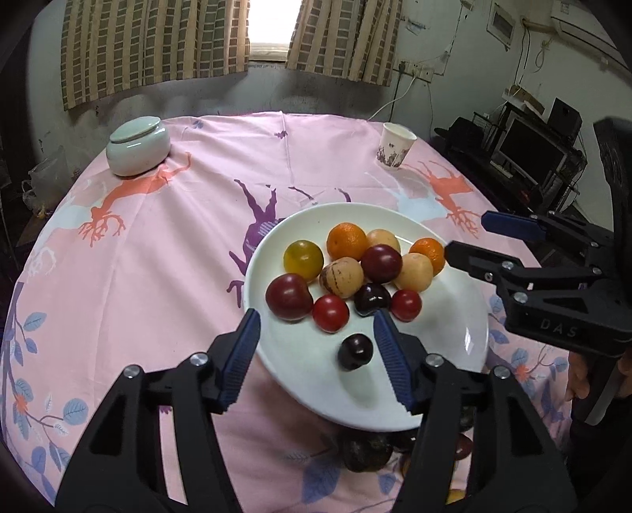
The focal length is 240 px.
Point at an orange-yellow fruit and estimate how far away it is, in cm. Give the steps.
Location: (345, 239)
Endpoints: (326, 240), (368, 242)
Size in pixels = √((368 - 326)² + (242 - 240)²) = 42 px
Physical size ≈ 4.2 cm
Distance = focal length · physical size / size in pixels = 240 · 4.2 / 42 = 24.0 cm
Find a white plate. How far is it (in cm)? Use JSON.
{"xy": [297, 353], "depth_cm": 19.0}
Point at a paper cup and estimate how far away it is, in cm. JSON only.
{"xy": [395, 141], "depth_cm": 40.8}
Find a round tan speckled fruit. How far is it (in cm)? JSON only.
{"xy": [415, 276], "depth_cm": 22.7}
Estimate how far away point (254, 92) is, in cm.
87.4
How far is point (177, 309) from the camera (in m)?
0.202
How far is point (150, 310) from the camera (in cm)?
19.4
